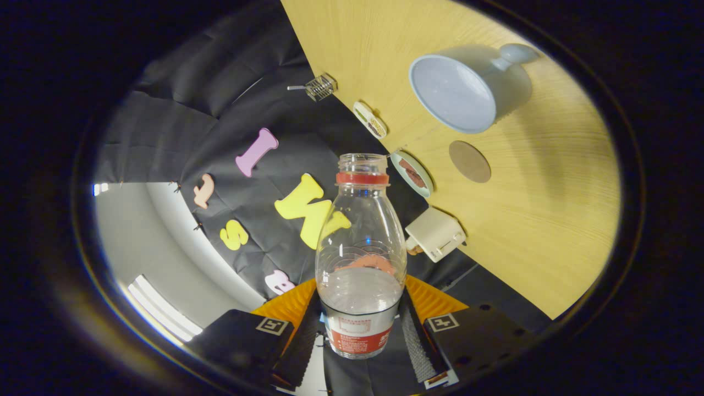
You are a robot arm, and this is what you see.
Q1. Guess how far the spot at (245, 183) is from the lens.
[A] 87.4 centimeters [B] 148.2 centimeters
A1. A

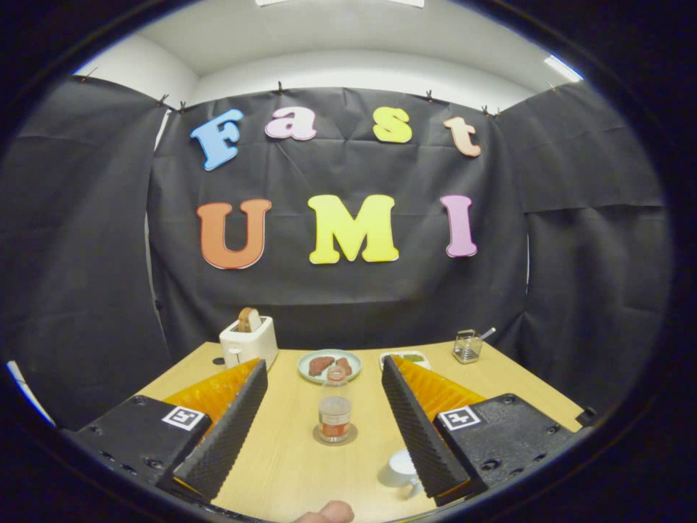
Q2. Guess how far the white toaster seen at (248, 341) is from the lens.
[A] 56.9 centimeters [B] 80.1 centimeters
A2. A

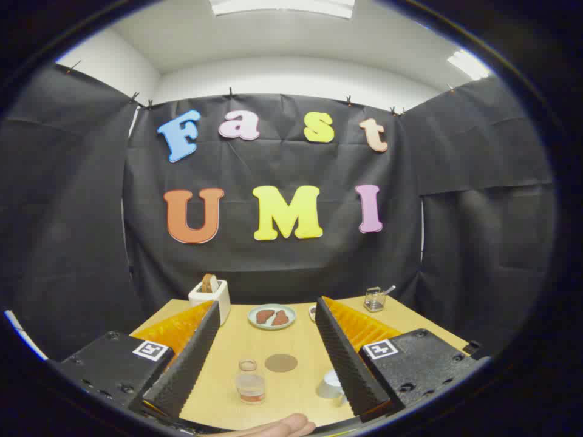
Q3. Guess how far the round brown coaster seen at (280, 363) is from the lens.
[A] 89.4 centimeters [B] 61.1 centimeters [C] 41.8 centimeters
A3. C

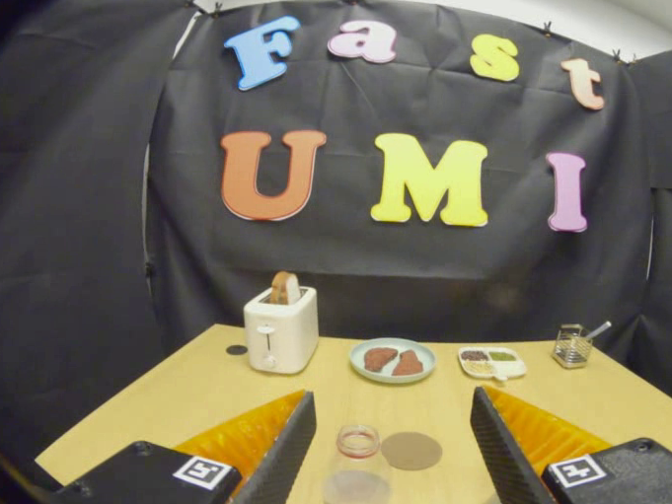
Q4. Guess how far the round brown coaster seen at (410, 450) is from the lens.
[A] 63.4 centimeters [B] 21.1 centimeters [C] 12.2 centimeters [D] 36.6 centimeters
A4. D

